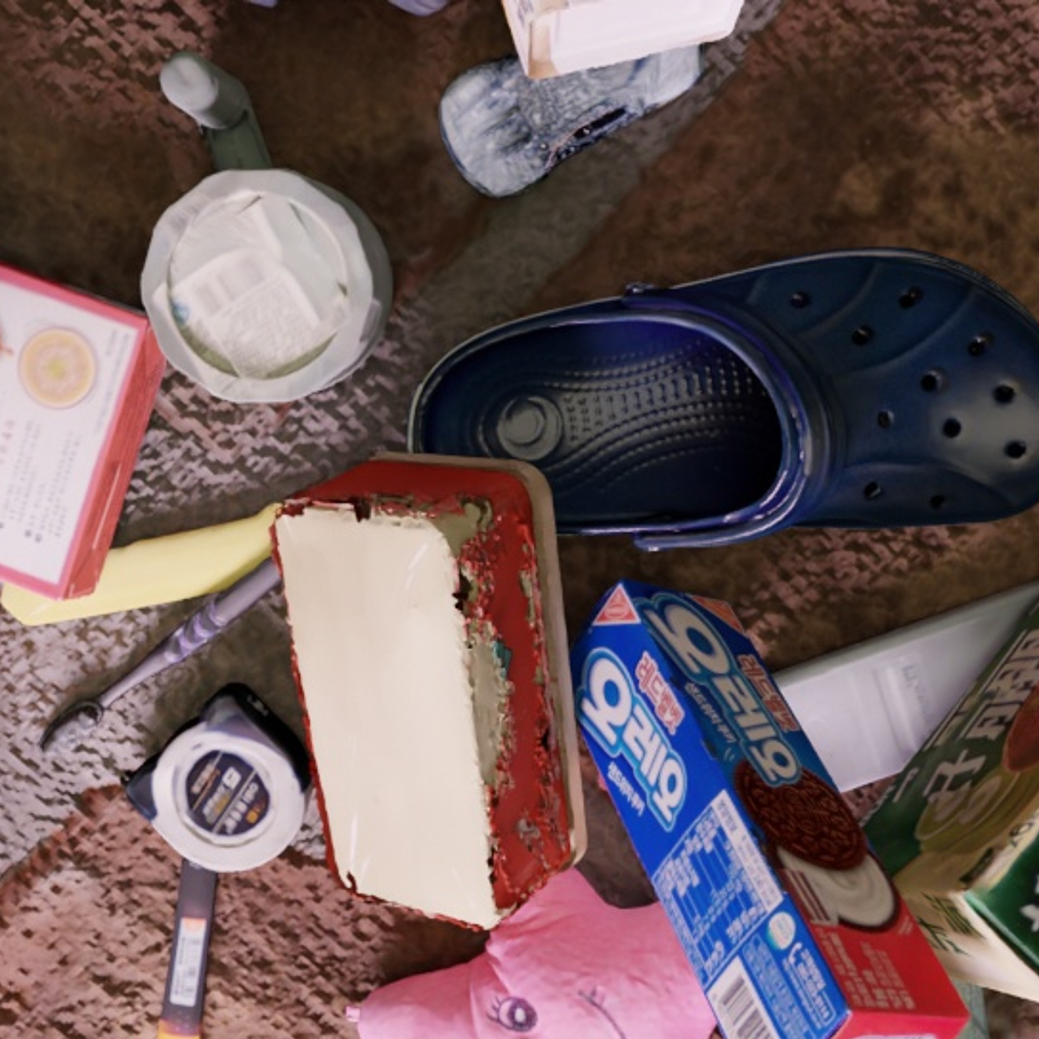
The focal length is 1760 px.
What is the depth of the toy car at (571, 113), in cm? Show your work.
Opposite edges: (467, 182), (698, 46)
Real size: about 9.9 cm
Size in the image = sqrt((698 - 467)^2 + (182 - 46)^2) = 268 px
Distance from the camera = focal length * real size / size in the image = 1760 * 9.9 / 268 = 65.0 cm
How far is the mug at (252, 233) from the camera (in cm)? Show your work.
Opposite edges: (212, 62), (215, 397)
Real size: about 12.0 cm
Size in the image = sqrt((215 - 212)^2 + (397 - 62)^2) = 335 px
Distance from the camera = focal length * real size / size in the image = 1760 * 12.0 / 335 = 63.0 cm
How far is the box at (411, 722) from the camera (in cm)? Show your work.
Opposite edges: (401, 454), (459, 925)
Real size: about 17.6 cm
Size in the image = sqrt((459 - 401)^2 + (925 - 454)^2) = 475 px
Distance from the camera = focal length * real size / size in the image = 1760 * 17.6 / 475 = 65.2 cm
